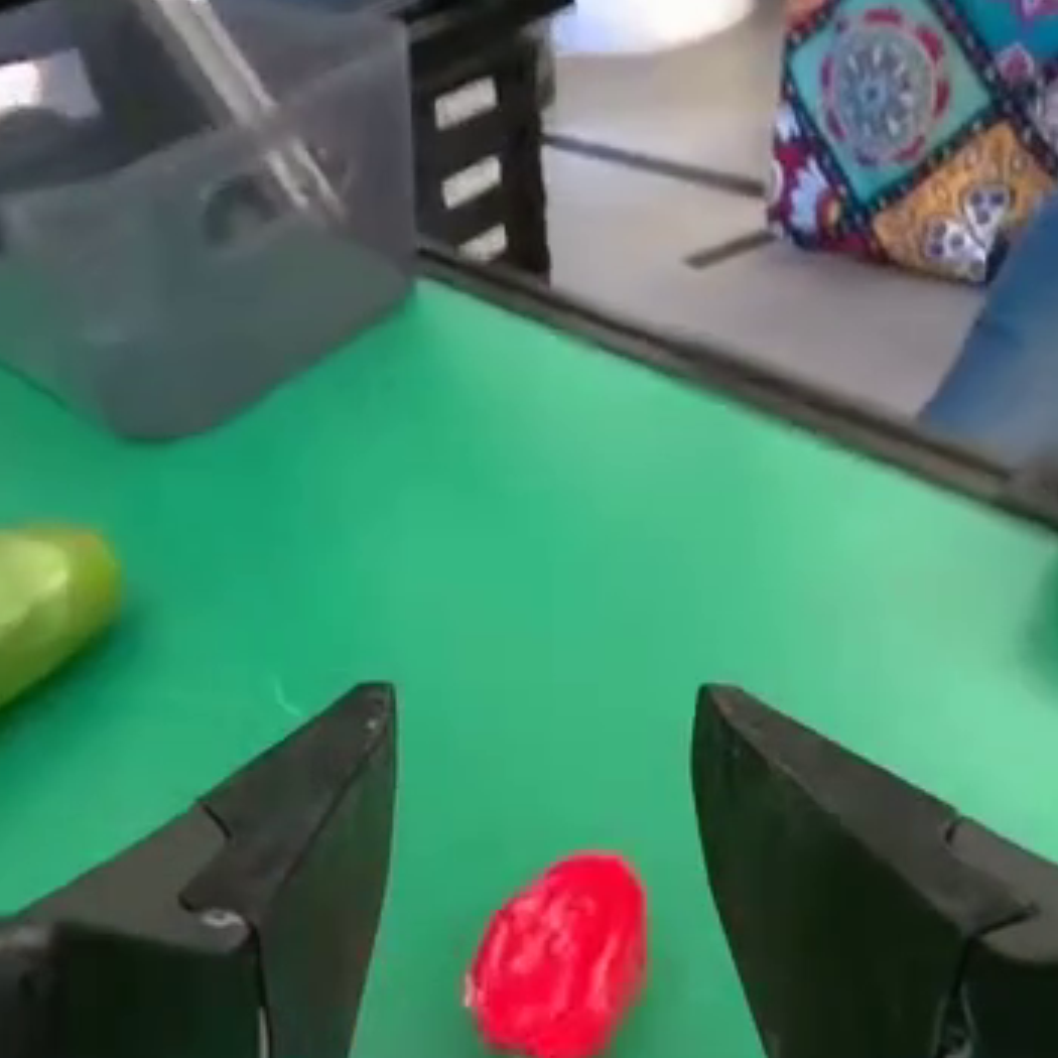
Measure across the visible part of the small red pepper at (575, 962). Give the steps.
True size ≈ 2.6 cm
Opposite edges: (491, 917), (640, 997)
Size in pixels = √((640 - 491)² + (997 - 917)²) = 169 px
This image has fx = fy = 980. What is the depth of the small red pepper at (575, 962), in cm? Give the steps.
Depth = focal length · true size / size in pixels = 980 · 2.6 / 169 = 15.1 cm
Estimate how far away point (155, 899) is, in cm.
5.9
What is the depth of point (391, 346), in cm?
31.9
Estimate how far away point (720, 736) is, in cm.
9.2
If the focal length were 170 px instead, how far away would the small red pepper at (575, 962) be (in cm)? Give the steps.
Depth = focal length · true size / size in pixels = 170 · 2.6 / 169 = 2.6 cm
